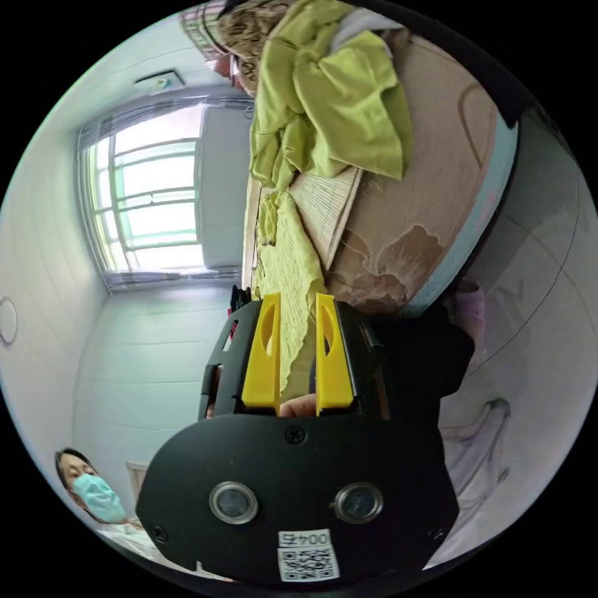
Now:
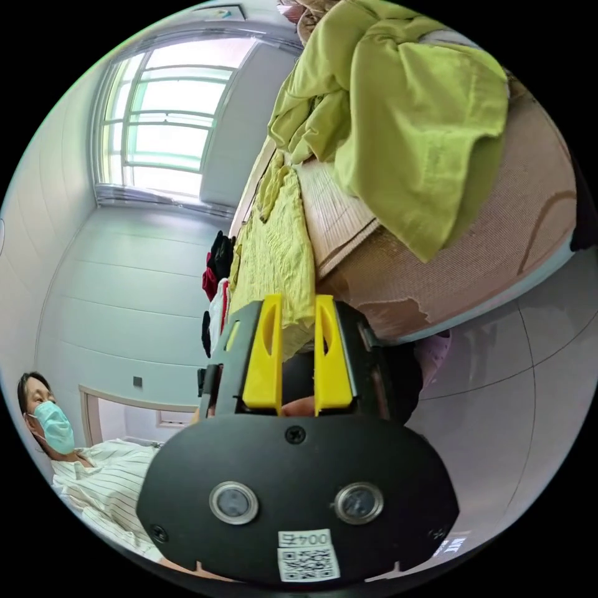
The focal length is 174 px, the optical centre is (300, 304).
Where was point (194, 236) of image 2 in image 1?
[209, 302]
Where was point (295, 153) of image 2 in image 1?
[280, 179]
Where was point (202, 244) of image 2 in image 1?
[218, 308]
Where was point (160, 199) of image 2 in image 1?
[168, 275]
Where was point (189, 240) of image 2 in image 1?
[205, 307]
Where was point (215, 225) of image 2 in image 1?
[227, 287]
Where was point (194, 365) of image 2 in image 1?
hidden
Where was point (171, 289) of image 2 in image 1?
[200, 356]
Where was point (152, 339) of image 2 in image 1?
[191, 408]
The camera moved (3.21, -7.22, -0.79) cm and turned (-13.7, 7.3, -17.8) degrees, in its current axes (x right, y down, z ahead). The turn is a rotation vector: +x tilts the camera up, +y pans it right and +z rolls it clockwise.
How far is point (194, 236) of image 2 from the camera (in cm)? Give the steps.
Same point in image 1: (209, 302)
Lens distortion: too large to triangulate
Estimated depth ≈ 268.9 cm
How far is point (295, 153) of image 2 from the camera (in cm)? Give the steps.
Same point in image 1: (280, 179)
Lens distortion: too large to triangulate
Estimated depth ≈ 30.9 cm
